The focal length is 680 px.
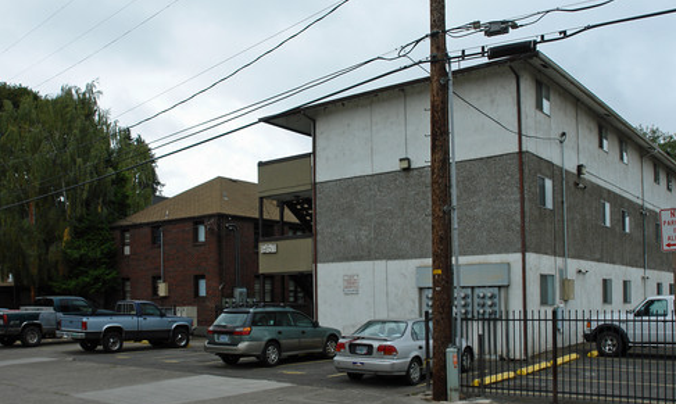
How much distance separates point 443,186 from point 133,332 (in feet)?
50.9

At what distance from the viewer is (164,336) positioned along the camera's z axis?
25.3m

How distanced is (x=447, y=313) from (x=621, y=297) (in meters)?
17.7

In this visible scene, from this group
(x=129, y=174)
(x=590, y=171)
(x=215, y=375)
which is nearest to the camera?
(x=215, y=375)

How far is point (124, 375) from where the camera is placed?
56.6ft

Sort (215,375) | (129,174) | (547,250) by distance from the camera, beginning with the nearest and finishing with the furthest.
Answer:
(215,375) → (547,250) → (129,174)

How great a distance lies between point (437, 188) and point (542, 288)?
9.08 metres

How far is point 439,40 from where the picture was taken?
42.3ft

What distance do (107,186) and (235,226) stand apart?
36.5ft

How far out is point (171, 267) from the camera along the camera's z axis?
3649cm

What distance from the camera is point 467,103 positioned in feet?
68.3

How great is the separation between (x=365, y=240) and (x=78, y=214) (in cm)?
2325

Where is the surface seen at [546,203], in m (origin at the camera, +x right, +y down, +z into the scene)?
(6.48, 0.04, 21.02)

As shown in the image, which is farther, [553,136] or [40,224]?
[40,224]

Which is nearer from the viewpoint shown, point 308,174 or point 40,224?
point 308,174

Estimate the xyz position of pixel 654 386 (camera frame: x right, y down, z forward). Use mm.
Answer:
(6490, 3785, 13852)

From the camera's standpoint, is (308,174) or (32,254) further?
(32,254)

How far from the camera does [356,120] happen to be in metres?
23.3

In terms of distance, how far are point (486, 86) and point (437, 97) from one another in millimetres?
8145

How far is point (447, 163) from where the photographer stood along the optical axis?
42.0ft

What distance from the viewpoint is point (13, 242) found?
38494mm

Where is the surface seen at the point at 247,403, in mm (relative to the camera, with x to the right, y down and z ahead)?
(-1688, 3768, 12658)

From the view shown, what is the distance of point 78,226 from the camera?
39.9 meters
